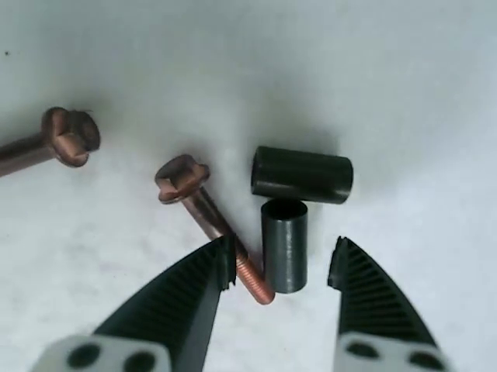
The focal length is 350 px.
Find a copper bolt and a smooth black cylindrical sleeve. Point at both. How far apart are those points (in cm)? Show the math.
Copper bolt: pixel (180, 180), depth: about 12.1 cm
Smooth black cylindrical sleeve: pixel (283, 215), depth: about 13.3 cm
Difference in the image plane: about 3.9 cm
Depth difference = 13.3 - 12.1 = 1.2 cm
Distance = sqrt(difference in the image plane^2 + depth difference^2) = sqrt(3.9^2 + 1.2^2) = 4.1 cm
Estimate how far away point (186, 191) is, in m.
0.123
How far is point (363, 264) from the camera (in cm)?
11.2
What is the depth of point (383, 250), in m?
0.160
